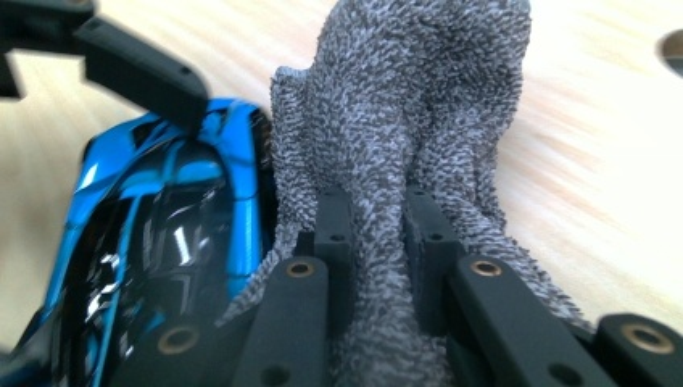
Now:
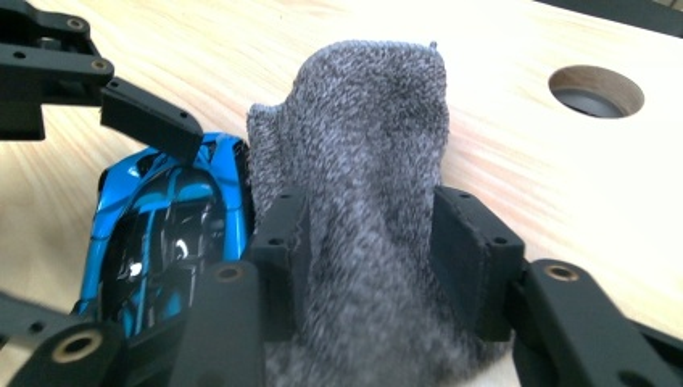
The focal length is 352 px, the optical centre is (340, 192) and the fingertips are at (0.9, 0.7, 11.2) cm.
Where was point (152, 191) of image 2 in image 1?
[145, 168]
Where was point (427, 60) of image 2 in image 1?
[503, 4]
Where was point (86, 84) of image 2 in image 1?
[63, 26]
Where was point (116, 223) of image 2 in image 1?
[96, 208]
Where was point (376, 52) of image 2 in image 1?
out of view
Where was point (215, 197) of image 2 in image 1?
[222, 180]
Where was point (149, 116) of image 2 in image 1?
[138, 71]
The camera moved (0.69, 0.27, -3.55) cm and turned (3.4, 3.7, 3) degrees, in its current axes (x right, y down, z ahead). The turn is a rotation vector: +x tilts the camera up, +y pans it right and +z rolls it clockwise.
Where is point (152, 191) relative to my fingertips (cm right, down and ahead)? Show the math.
Match in image 1: (145, 168)
Lens distortion: small
Without the rotation = (145, 168) rotated by (-3.4, -3.7, -3) degrees = (114, 200)
Parallax in x = 114 - 152 = -38 px
Pixels from centre = 114 - 340 = -226 px
Depth = (focal length * move right - pixels from centre * move ahead) / parallax = (352 * 0.69 - (-226) * (-3.55)) / (-38) = (242.88 - 802.3) / (-38) = -559.42 / (-38) = 14.7 cm
Right of the camera ≈ -8.0 cm
Down from the camera ≈ -0.1 cm
Offset = (right, down, depth) - fingertips = (-8.0, -0.1, 14.7) - (0.9, 0.7, 11.2) = (-8.9, -0.8, 3.5) cm
Between the fingers? no
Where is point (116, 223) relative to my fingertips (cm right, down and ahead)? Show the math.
Match in image 1: (96, 208)
Lens distortion: small
Without the rotation = (96, 208) rotated by (-3.4, -3.7, -3) degrees = (61, 244)
Parallax in x = 61 - 116 = -55 px
Pixels from centre = 61 - 340 = -279 px
Depth = (focal length * move right - pixels from centre * move ahead) / parallax = (352 * 0.69 - (-279) * (-3.55)) / (-55) = (242.88 - 990.45) / (-55) = -747.57 / (-55) = 13.6 cm
Right of the camera = (x - centre x) * depth / focal length = (116 - 340) * 13.6 / 352 = -8.7 cm
Down from the camera = (y - centre y) * depth / focal length = (223 - 192) * 13.6 / 352 = 1.2 cm
Offset = (right, down, depth) - fingertips = (-8.7, 1.2, 13.6) - (0.9, 0.7, 11.2) = (-9.6, 0.5, 2.4) cm
Between the fingers? no
